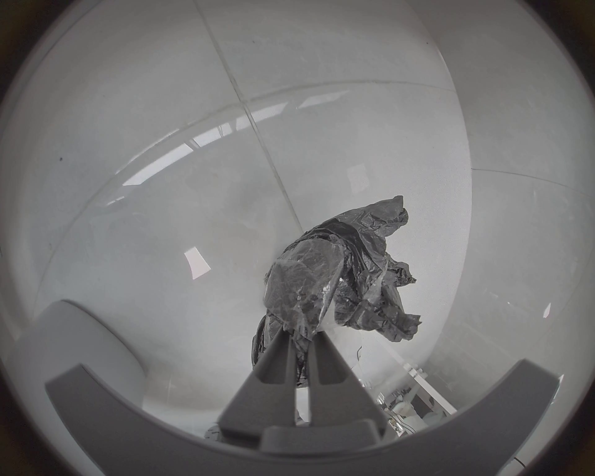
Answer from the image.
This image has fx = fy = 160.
Query: whats closer to the camera the point at (394, 192) or the point at (334, 141)
Return JSON.
Result: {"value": "point at (334, 141)"}
Query: How far into the scene is the point at (268, 178), counting from the camera? Give it in cm. Return JSON.
Result: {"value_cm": 18.2}
Query: How far away does the point at (207, 154) sit from the point where this was shot? Give it in cm. Return JSON.
Result: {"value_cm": 16.3}
Query: Quick one: the point at (271, 149) or the point at (203, 339), which is farther out from the camera? Return JSON.
Result: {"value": "point at (203, 339)"}
